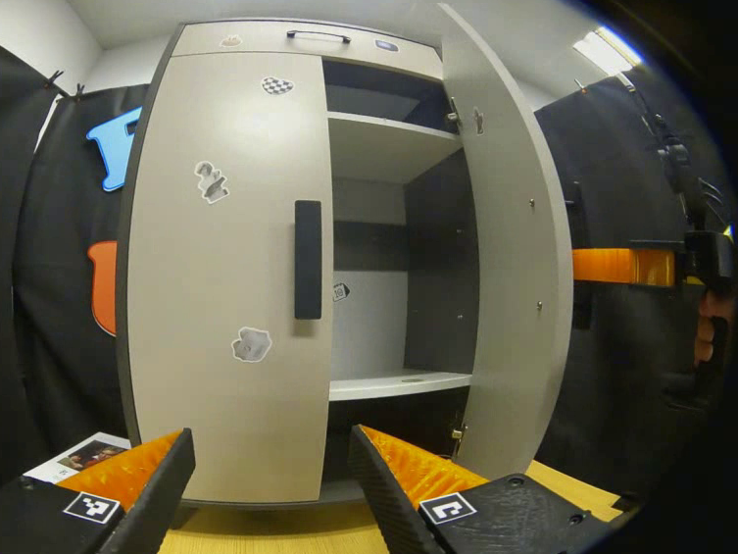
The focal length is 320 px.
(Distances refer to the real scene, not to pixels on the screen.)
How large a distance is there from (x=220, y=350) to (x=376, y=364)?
0.423m

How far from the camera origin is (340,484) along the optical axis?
16.76 inches

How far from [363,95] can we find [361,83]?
0.113 feet

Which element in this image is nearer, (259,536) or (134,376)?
(134,376)

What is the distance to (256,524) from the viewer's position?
0.352 meters

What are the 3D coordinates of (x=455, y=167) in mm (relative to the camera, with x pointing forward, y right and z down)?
(500, 159, -211)

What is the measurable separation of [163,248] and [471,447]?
55.1cm

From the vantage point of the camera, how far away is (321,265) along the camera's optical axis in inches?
12.69

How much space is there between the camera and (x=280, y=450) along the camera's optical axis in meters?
0.333

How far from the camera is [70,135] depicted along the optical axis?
20.12 inches

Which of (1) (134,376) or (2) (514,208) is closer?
(1) (134,376)

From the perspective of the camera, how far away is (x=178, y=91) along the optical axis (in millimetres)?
298

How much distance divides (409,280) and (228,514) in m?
0.640

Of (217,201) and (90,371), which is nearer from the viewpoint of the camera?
(217,201)

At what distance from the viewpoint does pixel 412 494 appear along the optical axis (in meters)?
0.082

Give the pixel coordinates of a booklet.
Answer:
[78, 455]

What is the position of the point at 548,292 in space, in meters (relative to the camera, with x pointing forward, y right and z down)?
(0.336, 0.221, 0.016)

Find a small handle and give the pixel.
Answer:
[319, 35]

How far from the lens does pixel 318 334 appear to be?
352mm
